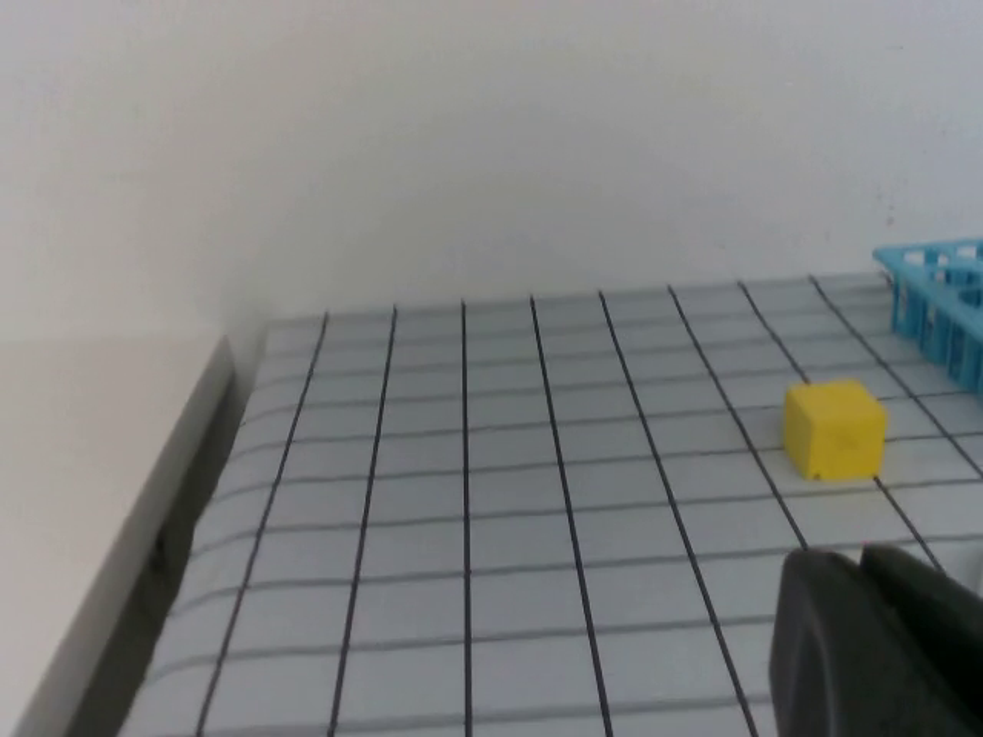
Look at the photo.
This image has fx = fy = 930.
The yellow cube near (x=833, y=429) is roughly 5.2 cm across.
